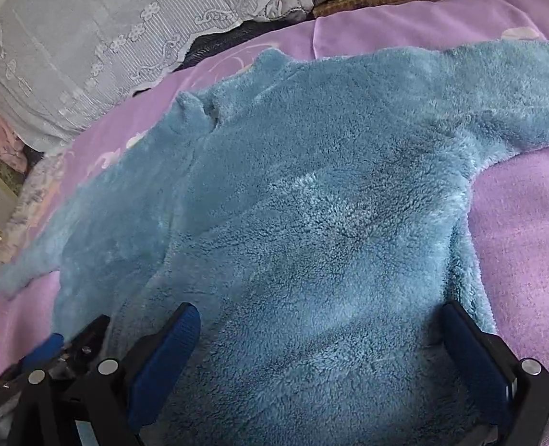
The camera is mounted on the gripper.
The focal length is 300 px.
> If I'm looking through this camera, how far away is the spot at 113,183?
About 12.6 in
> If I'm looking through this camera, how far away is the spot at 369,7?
About 11.3 in
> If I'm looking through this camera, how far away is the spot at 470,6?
About 7.8 in
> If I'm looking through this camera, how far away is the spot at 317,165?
About 6.7 in
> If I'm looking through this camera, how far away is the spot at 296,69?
About 10.6 in
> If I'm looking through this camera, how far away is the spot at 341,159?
About 6.5 in
